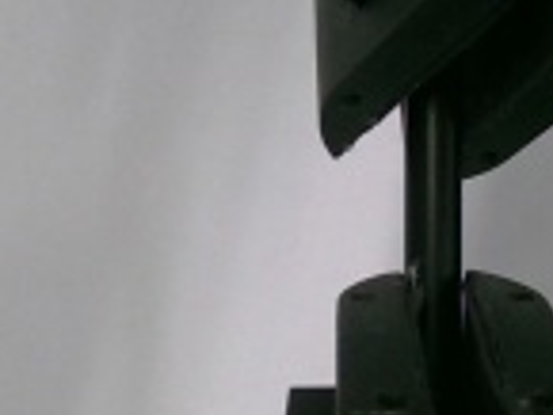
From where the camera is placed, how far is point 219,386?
19.2cm

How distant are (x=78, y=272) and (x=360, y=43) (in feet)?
0.391

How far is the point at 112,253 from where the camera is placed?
0.200 meters

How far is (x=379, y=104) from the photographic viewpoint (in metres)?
0.103

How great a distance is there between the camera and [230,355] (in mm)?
194

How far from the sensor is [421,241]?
0.296 feet

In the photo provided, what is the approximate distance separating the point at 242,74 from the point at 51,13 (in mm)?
50

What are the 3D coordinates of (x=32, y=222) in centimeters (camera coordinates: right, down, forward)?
(-5.7, 0.4, 20.2)

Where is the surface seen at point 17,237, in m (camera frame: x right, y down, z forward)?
(-0.061, 0.008, 0.201)

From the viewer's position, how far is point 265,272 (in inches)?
7.85

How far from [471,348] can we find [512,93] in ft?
0.106

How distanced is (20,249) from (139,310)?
0.031 metres

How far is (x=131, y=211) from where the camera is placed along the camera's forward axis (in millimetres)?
203

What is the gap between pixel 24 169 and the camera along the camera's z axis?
0.206m
